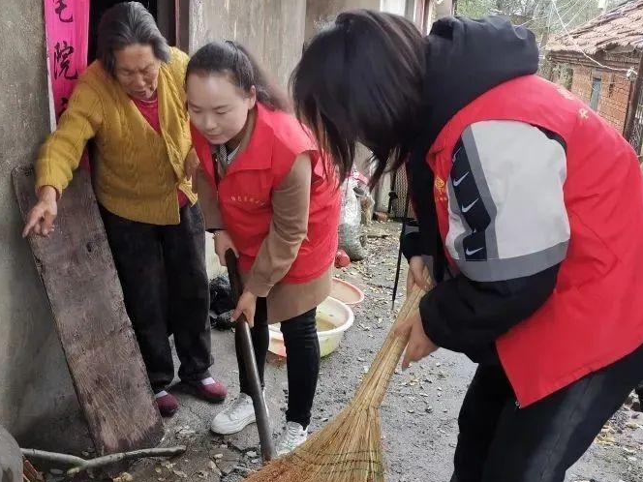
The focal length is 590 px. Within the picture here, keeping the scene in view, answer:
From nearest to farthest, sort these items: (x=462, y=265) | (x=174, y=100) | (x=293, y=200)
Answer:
1. (x=462, y=265)
2. (x=293, y=200)
3. (x=174, y=100)

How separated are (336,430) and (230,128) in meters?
1.23

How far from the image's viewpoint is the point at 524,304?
1.44m

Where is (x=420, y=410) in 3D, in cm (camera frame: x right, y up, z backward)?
(62, -107, -375)

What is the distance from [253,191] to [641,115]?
434 inches

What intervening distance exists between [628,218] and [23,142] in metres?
2.35

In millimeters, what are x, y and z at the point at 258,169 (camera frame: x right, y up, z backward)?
(-263, 294, -2424)

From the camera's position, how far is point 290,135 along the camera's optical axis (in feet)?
7.98

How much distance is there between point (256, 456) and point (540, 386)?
6.23 feet

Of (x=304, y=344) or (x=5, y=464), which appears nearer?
(x=5, y=464)

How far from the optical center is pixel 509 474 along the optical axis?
170cm

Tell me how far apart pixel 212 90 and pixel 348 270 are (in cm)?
421

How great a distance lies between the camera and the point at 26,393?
288 centimetres

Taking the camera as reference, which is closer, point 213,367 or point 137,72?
point 137,72

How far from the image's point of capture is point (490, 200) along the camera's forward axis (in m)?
1.34

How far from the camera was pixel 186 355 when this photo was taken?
3475mm

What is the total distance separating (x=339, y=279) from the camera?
5440 millimetres

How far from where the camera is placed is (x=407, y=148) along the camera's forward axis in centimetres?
158

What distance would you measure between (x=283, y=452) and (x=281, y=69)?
4420 mm

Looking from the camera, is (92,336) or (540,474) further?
(92,336)

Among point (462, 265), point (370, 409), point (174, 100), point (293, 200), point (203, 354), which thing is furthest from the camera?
point (203, 354)

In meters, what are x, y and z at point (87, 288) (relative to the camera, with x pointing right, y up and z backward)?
(-1.12, -0.23, -2.78)

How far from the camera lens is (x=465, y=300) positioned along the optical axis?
1487mm
